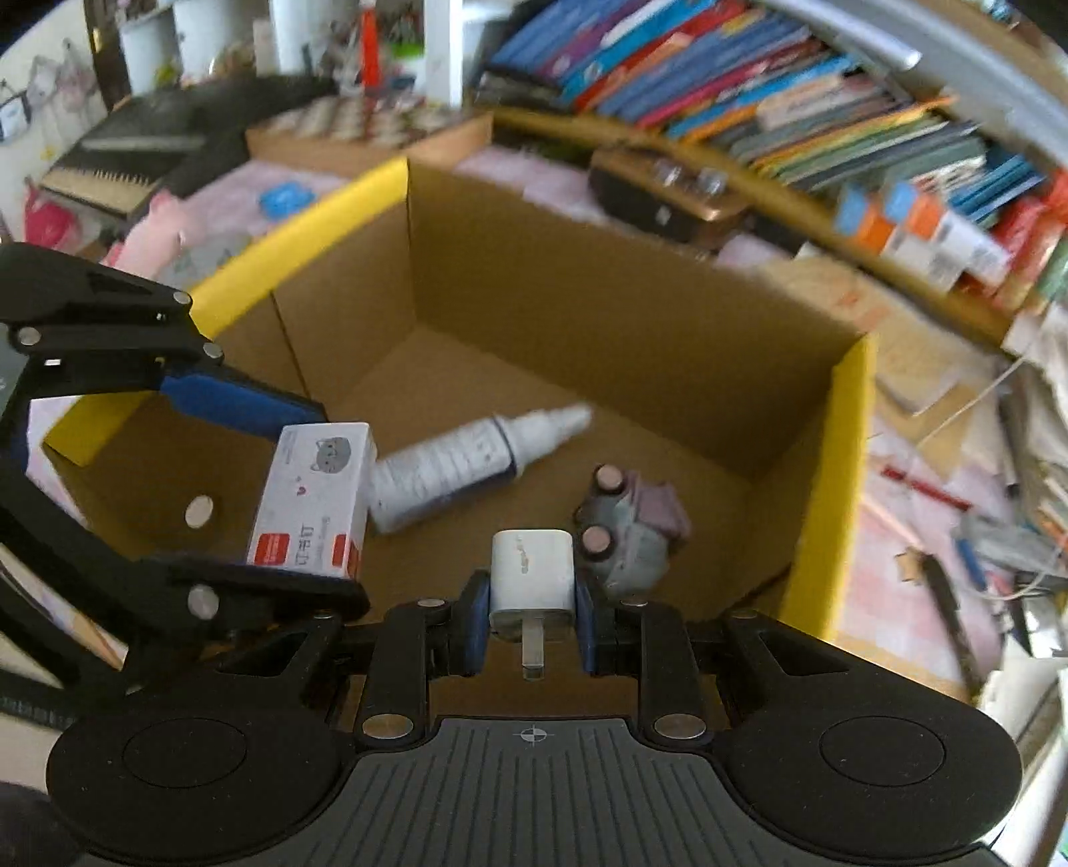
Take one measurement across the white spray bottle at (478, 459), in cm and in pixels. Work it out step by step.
Real size ≈ 3.0 cm
Edges: (463, 425), (490, 485)
Size in the image = √((490 - 463)² + (485 - 425)²) = 66 px
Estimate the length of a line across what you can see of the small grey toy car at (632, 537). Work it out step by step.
Real size ≈ 4.4 cm
Edges: (575, 512), (671, 554)
Size in the image = √((671 - 575)² + (554 - 512)²) = 105 px
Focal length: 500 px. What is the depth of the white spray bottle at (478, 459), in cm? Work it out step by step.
Distance = focal length × real size / size in the image = 500 × 3.0 / 66 = 22.7 cm
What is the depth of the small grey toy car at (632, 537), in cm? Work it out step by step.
Distance = focal length × real size / size in the image = 500 × 4.4 / 105 = 21.0 cm
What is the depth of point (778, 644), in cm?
7.4
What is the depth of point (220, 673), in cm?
6.1
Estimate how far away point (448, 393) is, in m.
0.281
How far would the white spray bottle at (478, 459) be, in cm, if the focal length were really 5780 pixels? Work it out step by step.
Distance = focal length × real size / size in the image = 5780 × 3.0 / 66 = 262.7 cm
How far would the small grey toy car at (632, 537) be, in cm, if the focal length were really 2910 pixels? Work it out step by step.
Distance = focal length × real size / size in the image = 2910 × 4.4 / 105 = 121.9 cm
